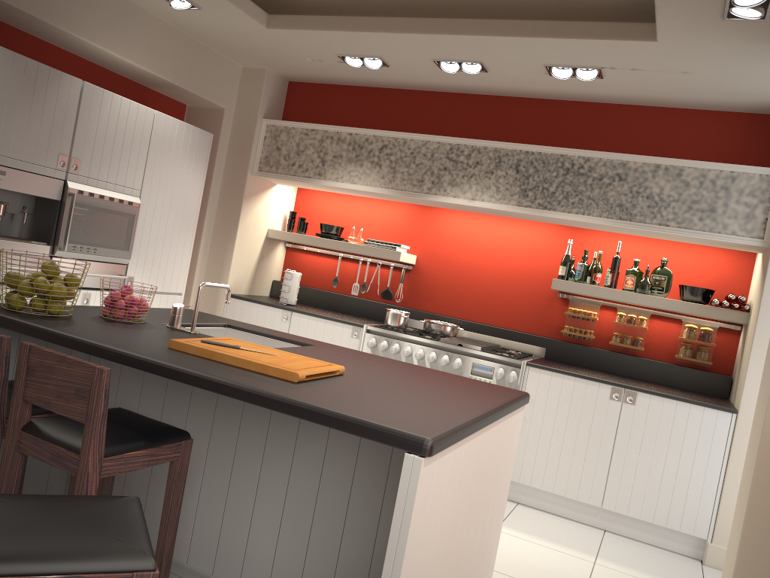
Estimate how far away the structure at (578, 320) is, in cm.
535.0
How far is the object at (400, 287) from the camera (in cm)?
603.1
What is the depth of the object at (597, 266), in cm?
522.7
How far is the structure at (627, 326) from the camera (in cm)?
520.0
